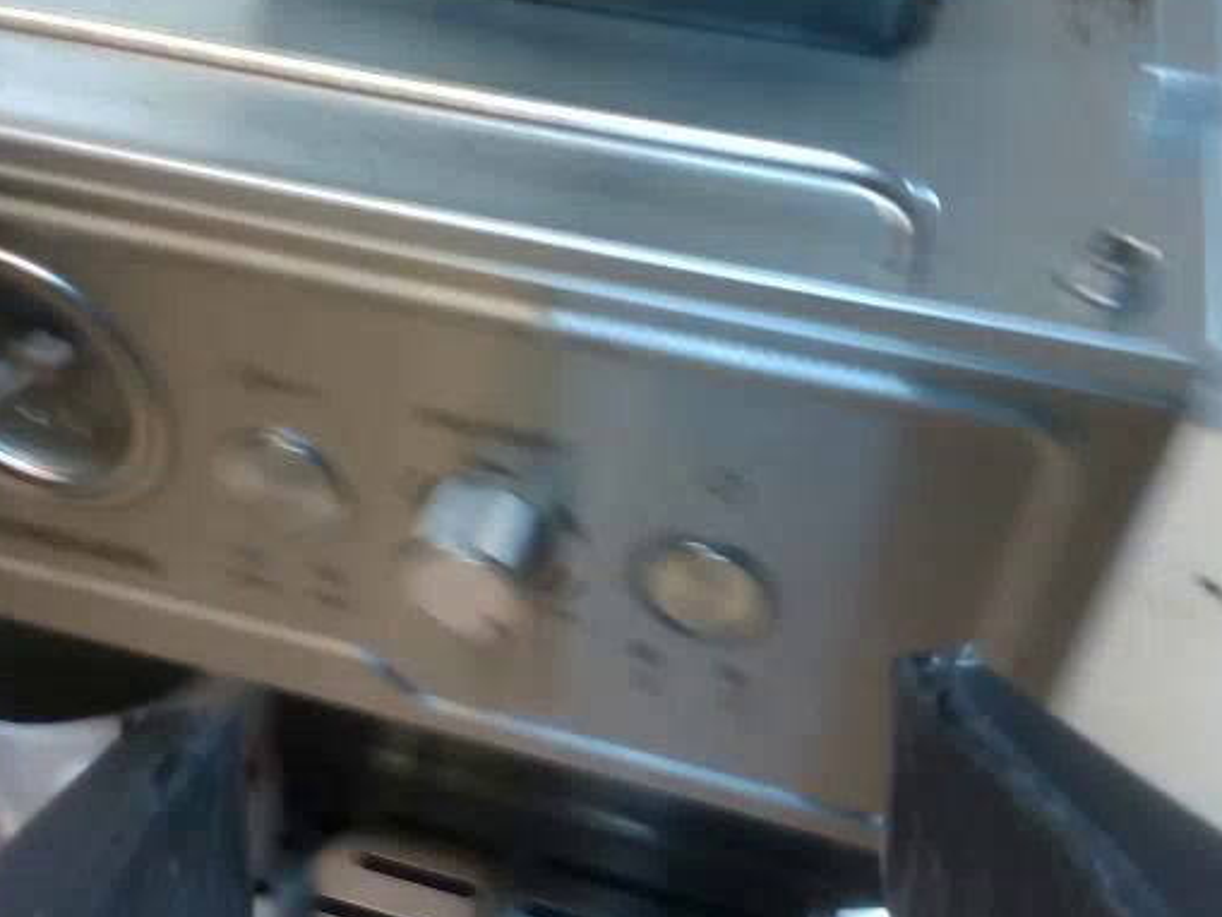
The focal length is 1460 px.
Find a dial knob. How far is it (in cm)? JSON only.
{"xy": [483, 534], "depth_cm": 20.5}
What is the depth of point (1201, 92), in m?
0.211
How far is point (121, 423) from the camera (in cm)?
22.2
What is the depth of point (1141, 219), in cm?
18.7
